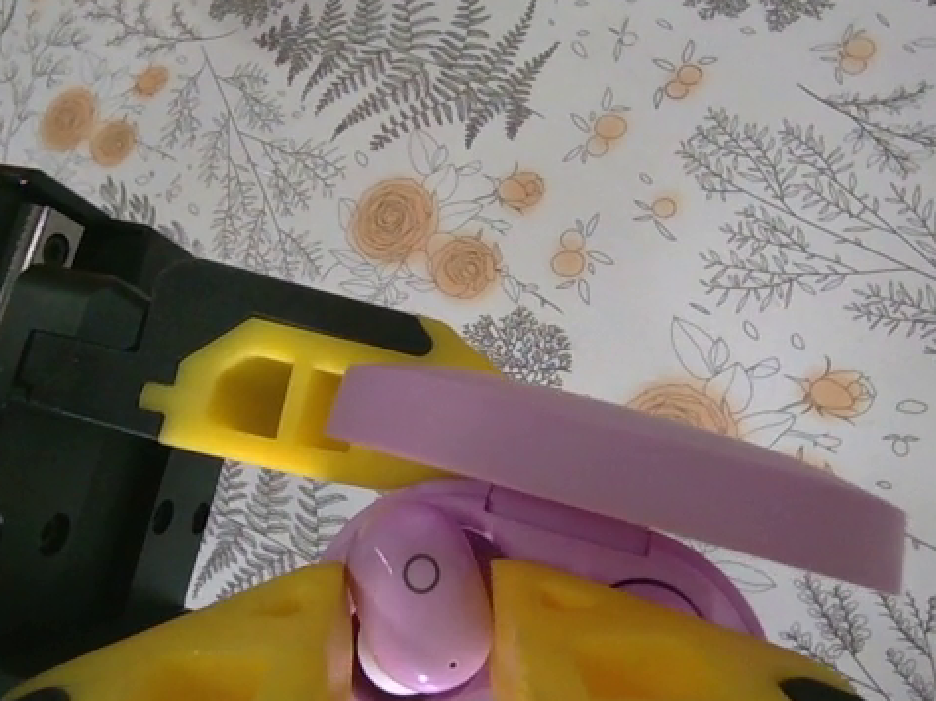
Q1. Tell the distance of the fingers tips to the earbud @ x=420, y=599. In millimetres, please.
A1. Approximately 9 millimetres.

